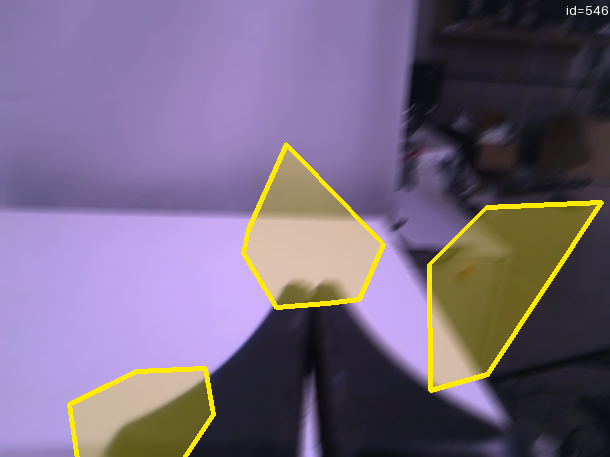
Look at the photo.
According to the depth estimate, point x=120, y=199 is 793 mm from the camera.
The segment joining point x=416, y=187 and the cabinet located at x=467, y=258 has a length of 1789 mm.
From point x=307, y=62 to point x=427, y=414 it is 731 mm.
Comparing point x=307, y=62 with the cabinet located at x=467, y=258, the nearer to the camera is point x=307, y=62.
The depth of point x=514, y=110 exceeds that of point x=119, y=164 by 2871 mm.
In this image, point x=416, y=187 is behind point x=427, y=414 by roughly 2662 mm.
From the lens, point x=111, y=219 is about 677 mm away.
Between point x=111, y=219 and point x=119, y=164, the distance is 133 mm.
